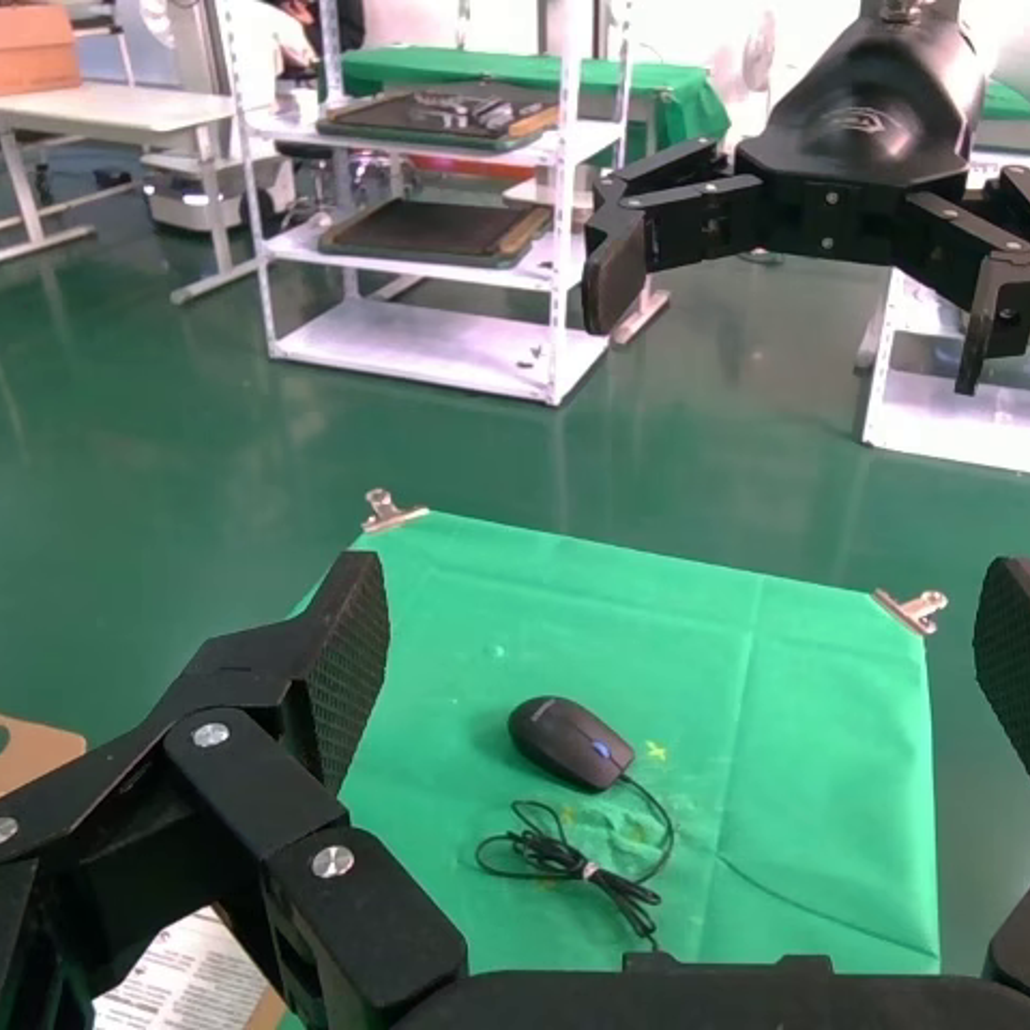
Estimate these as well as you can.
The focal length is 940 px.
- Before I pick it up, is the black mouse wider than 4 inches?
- no
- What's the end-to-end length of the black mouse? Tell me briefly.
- close to 3.8 inches
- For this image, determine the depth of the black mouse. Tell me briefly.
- Estimated at 27.5 inches.
